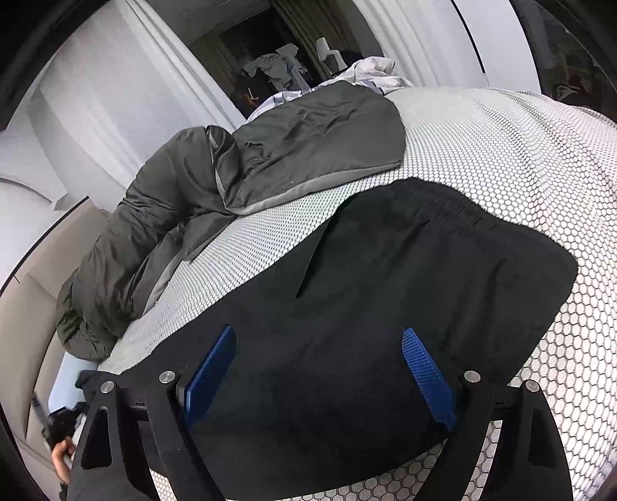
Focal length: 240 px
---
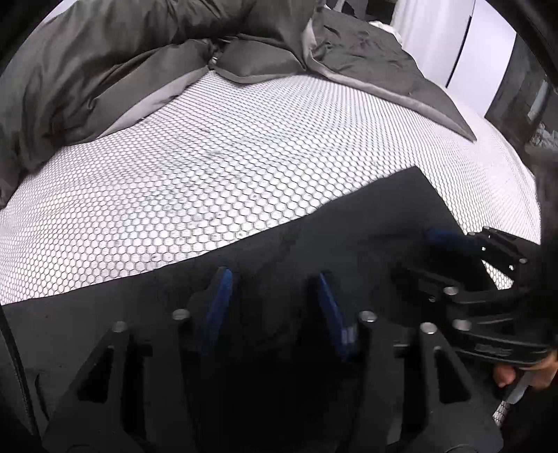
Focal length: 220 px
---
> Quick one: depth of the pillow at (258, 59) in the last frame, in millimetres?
334
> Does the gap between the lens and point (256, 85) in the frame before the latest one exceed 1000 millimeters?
yep
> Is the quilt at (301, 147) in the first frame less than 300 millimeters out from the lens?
nope
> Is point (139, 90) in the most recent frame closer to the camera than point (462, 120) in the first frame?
yep
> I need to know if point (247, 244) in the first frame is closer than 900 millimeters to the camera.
yep
